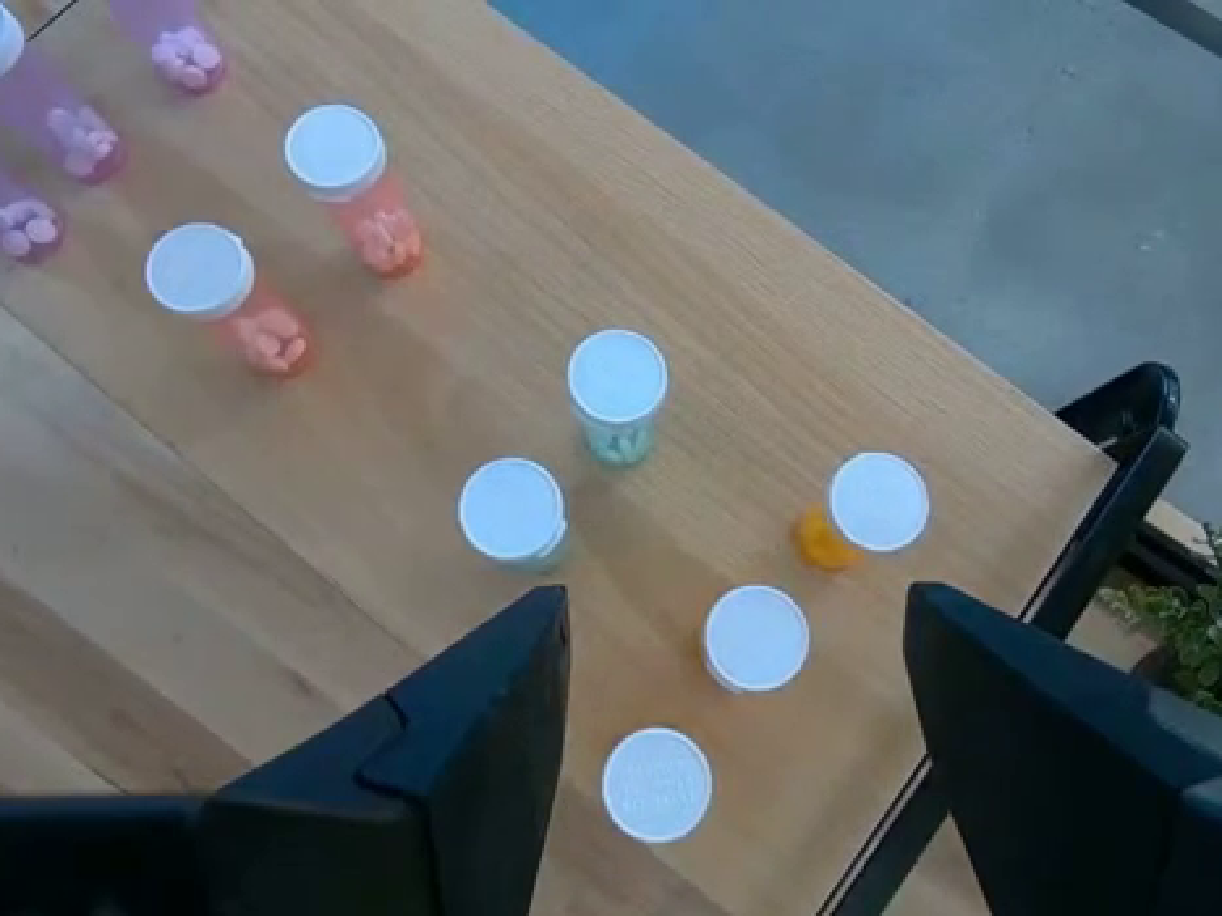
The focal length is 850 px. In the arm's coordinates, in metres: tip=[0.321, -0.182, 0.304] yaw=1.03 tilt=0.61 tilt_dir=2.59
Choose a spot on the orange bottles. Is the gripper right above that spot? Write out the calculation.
Orange bottles: at (754, 637)
Spot straight below the gripper: (710, 654)
Error right in the image ≈ 0.010 m
Error up in the image ≈ 0.004 m
Image right, in the arm's axes = (cos(yaw), sin(yaw)) = (cos(1.03), sin(1.03)) = (0.515, 0.857)
Image up, in the arm's axes = (-sin(yaw), cos(yaw)) = (-0.857, 0.515)
Move = error right · image right + error up · image up = 0.010 · (0.515, 0.857) + 0.004 · (-0.857, 0.515) = (0.002, 0.011) m
Target = tip + move = (0.321, -0.182) + (0.002, 0.011) = (0.323, -0.171) m
Distance to move = √(0.002² + 0.011²) = 0.011 m
Lined up (within 0.02 m)? 0.011 < 0.02, so yes
